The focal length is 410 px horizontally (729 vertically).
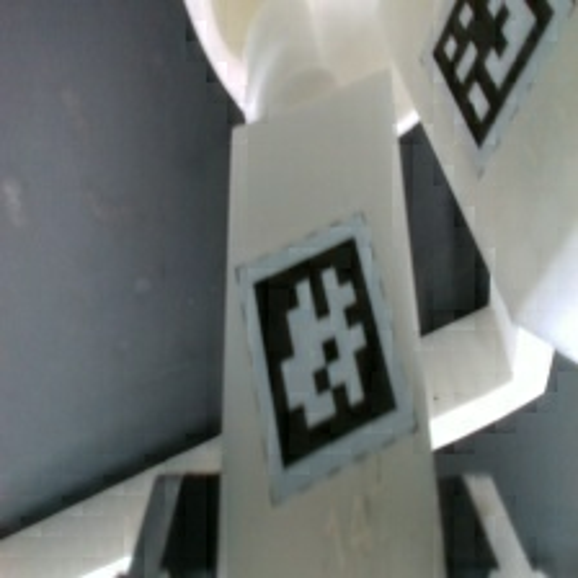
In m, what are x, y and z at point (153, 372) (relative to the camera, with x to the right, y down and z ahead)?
(-0.077, 0.027, 0.224)

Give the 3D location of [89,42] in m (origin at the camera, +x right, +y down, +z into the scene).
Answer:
(-0.072, -0.048, 0.144)

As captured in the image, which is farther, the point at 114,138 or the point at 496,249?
the point at 114,138

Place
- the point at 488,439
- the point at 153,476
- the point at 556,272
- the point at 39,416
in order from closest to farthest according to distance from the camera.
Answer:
the point at 556,272 → the point at 39,416 → the point at 153,476 → the point at 488,439

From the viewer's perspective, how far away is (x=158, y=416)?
0.794 feet

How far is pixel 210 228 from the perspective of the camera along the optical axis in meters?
0.186

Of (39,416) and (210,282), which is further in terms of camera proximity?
(39,416)

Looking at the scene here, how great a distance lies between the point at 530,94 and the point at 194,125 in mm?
120

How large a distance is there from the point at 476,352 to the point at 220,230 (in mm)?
143

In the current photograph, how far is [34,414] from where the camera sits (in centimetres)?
22.7

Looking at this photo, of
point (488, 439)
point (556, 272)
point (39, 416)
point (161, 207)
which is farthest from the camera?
point (488, 439)

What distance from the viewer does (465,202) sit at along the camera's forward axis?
0.297 feet

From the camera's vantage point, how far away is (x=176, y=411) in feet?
0.793

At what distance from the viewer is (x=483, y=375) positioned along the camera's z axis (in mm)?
217

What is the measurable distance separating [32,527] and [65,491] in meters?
0.036

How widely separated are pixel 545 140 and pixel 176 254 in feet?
0.501

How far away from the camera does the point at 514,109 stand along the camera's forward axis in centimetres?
8.2

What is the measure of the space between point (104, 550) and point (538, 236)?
10.25 inches

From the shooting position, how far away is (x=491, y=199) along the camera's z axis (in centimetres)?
8.5

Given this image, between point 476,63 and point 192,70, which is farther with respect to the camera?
point 192,70

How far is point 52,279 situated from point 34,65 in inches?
2.48

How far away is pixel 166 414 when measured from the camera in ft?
0.794

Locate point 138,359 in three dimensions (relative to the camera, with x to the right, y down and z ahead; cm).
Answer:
(-8.3, 2.3, 21.8)
